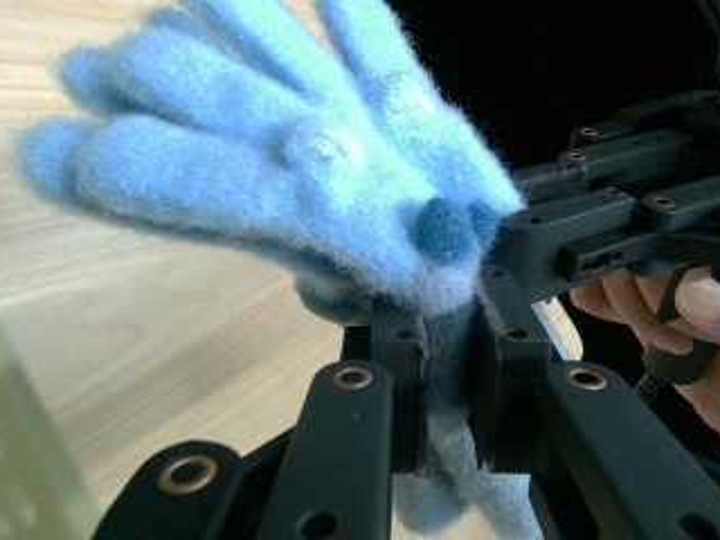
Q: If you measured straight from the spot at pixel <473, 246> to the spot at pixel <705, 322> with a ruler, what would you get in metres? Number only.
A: 0.105
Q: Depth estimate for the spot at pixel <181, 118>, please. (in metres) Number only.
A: 0.082
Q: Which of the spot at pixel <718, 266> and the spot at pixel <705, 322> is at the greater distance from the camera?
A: spot at pixel <705, 322>
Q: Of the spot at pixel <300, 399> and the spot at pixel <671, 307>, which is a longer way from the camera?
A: spot at pixel <300, 399>
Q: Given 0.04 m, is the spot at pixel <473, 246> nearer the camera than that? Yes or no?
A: no
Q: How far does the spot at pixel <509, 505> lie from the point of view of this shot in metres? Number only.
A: 0.084
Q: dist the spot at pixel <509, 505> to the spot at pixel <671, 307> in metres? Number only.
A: 0.104
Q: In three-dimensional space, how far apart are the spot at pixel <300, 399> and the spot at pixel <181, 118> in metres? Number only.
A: 0.192
